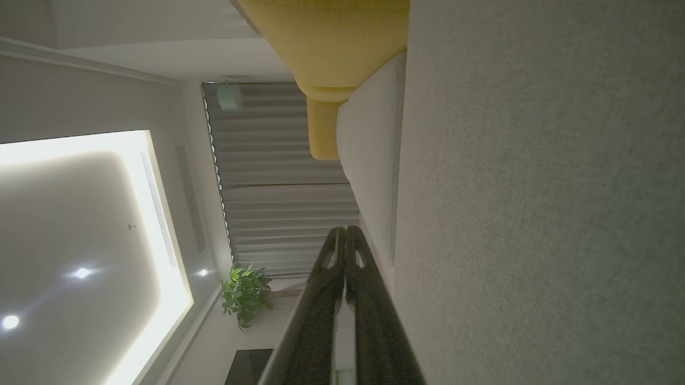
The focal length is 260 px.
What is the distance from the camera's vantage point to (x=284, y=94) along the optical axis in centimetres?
357.5

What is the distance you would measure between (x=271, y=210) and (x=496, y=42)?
411.1cm

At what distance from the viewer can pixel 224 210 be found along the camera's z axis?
4047 mm

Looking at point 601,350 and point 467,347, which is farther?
point 467,347

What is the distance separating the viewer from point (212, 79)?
323.2 centimetres

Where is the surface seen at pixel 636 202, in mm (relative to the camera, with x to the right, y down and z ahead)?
(116, -5, 99)

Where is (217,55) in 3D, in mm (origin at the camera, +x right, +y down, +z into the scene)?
(-979, -1234, 2028)

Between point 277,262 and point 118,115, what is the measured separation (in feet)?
9.277

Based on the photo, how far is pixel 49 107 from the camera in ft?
5.833

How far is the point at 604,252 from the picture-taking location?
112mm

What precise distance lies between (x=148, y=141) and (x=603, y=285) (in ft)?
10.815

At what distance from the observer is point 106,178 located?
7.010ft

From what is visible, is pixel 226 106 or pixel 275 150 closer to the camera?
pixel 226 106

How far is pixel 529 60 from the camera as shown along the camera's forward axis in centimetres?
14.4

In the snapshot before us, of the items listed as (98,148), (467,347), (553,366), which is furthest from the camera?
(98,148)

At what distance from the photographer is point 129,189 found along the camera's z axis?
2.385m

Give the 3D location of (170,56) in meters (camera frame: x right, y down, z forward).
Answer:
(-1.345, -1.229, 2.006)

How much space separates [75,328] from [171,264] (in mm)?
1244

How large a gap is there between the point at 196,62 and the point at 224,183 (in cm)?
194.5

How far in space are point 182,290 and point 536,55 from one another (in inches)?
145.30

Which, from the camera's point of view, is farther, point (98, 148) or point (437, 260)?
point (98, 148)

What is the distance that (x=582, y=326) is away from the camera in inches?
4.87

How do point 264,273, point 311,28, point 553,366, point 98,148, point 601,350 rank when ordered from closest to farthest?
point 601,350, point 553,366, point 311,28, point 98,148, point 264,273
